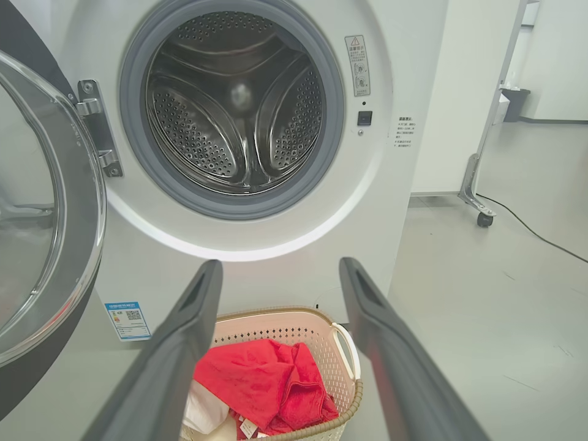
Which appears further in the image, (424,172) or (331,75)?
(424,172)

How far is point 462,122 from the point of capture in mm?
1155

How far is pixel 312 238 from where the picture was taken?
544 millimetres

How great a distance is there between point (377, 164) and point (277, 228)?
201 millimetres

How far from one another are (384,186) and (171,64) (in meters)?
0.381

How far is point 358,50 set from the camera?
431mm

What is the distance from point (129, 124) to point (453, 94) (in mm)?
1081

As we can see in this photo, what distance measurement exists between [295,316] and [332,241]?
0.155 metres

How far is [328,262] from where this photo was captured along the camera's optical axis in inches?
22.98

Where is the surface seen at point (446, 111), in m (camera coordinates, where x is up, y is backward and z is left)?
(0.391, -1.127, -0.550)

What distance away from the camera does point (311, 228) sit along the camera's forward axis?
0.552m

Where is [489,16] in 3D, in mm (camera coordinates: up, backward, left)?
(645, -986, -617)

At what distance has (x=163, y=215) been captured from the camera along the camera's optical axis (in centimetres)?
50.5

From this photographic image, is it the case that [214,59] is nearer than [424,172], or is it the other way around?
[214,59]

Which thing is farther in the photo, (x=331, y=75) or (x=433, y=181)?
(x=433, y=181)

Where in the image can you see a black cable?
[569,252]

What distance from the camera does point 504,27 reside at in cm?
100.6

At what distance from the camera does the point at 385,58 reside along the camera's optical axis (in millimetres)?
429
